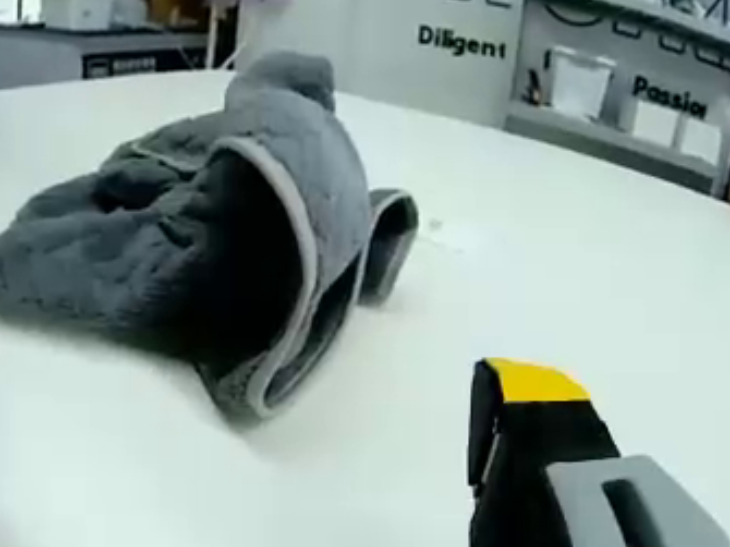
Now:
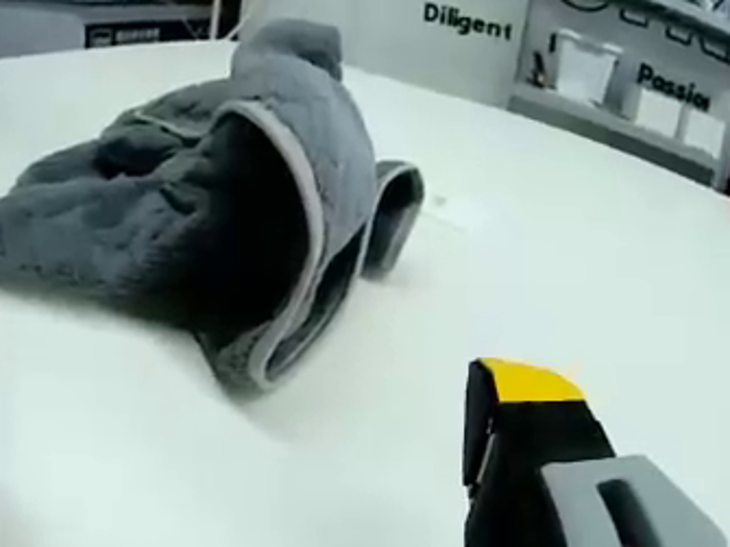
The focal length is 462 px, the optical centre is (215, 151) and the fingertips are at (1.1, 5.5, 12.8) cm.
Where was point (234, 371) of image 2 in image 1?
[233, 400]
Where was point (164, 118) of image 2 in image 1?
[161, 152]
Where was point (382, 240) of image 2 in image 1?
[378, 267]
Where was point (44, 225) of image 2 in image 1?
[44, 260]
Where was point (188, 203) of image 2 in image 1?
[185, 236]
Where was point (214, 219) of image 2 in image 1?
[211, 252]
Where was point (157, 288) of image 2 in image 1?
[157, 321]
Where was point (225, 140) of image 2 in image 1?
[220, 175]
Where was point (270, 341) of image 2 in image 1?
[268, 370]
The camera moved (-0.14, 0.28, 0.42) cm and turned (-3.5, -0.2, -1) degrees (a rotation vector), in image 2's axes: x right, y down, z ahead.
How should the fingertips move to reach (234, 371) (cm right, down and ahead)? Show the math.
In image 1: (233, 400)
Lens distortion: too large to triangulate
Estimated depth ≈ 16.7 cm
Right of the camera ≈ 0.8 cm
Down from the camera ≈ 8.6 cm
Offset = (right, down, depth) - fingertips = (0.8, 8.6, 16.7) - (1.1, 5.5, 12.8) = (-0.3, 3.1, 3.9) cm
Would closing now pinch that exact spot? no
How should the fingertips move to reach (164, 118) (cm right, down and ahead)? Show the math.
In image 1: (161, 152)
Lens distortion: small
With the camera's turn undone = (161, 152) rotated by (3.5, 0.2, 1) degrees = (163, 123)
Disparity in y = 123 - 118 = 5 px, too small to triangulate
Estimated depth ≈ 31.6 cm
Right of the camera = (x - centre x) × depth / focal length = (164 - 215) × 31.6 / 462 = -3.5 cm
Down from the camera = (y - centre y) × depth / focal length = (118 - 151) × 31.6 / 462 = -2.3 cm
Offset = (right, down, depth) - fingertips = (-3.5, -2.3, 31.6) - (1.1, 5.5, 12.8) = (-4.6, -7.8, 18.8) cm
Would closing now pinch that exact spot? no
